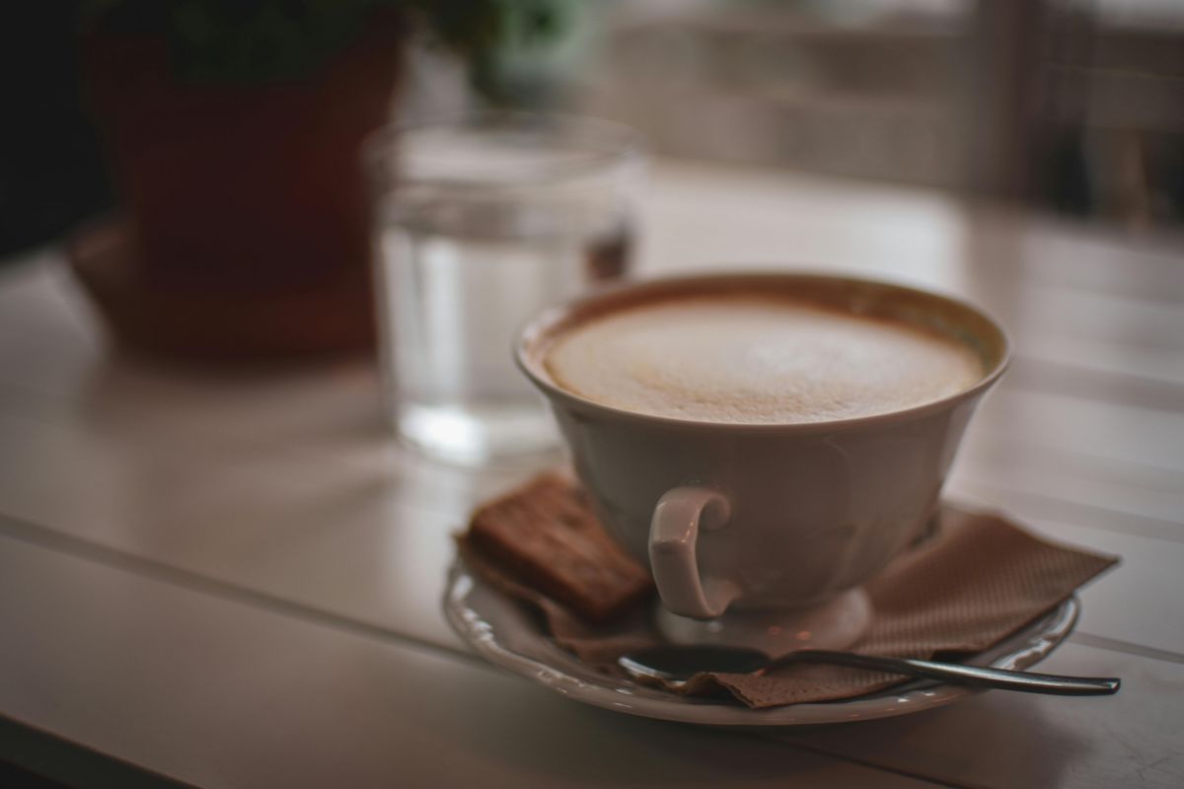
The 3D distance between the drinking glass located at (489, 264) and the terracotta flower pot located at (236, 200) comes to 4 inches.
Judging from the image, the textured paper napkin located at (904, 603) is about 6 inches long.
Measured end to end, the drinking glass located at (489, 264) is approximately 4 inches.
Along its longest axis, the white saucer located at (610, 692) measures 5 inches.
